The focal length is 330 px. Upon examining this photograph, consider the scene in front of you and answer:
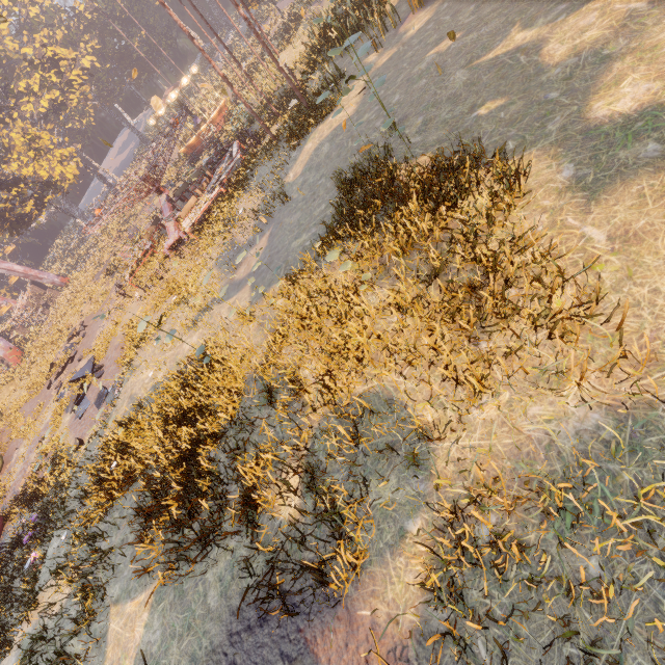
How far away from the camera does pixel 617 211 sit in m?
4.17

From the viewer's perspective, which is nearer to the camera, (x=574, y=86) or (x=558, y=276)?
(x=558, y=276)

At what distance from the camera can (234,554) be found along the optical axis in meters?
5.29

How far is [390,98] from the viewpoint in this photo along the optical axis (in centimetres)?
1032

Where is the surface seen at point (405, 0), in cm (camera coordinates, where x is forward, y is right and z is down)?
(1480, 326, -1477)

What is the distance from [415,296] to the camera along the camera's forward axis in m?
5.56

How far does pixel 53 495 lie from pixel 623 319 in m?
18.4

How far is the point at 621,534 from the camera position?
9.46 feet

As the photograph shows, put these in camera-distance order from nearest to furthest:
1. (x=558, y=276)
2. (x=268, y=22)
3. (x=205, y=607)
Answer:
(x=558, y=276), (x=205, y=607), (x=268, y=22)

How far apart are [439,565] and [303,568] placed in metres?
1.69

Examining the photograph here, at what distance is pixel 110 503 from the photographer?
8102 millimetres

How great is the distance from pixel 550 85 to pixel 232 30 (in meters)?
81.2

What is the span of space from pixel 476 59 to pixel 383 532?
10409 millimetres

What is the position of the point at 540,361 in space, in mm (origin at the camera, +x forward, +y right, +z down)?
(3760, 2356, 323)

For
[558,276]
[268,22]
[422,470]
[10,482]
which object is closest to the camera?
[558,276]

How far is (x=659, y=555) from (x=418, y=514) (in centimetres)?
211

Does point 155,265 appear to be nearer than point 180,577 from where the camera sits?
No

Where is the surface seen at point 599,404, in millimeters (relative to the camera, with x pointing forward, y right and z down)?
(3391, 2718, 736)

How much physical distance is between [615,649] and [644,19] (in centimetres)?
861

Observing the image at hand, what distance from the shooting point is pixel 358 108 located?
11672 millimetres

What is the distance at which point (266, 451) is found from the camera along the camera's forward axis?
234 inches

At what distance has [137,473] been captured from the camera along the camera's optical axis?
26.8ft
